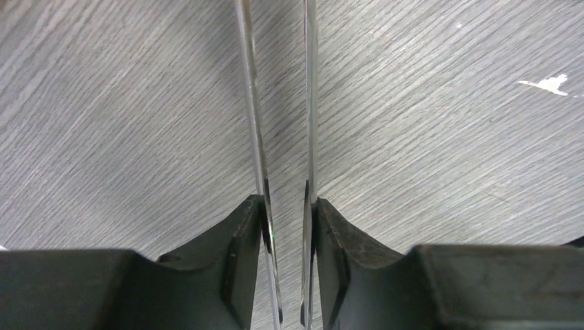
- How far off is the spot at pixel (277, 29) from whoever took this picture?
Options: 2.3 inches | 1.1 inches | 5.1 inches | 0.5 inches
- 5.1 inches
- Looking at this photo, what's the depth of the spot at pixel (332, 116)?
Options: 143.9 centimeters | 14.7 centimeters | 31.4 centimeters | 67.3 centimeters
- 14.7 centimeters
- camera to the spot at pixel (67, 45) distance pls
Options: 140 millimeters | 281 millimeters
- 140 millimeters
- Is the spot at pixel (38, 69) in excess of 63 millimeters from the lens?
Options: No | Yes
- Yes
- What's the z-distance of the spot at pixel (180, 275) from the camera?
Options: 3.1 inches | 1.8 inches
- 1.8 inches
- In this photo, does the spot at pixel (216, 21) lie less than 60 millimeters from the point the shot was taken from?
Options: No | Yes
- No
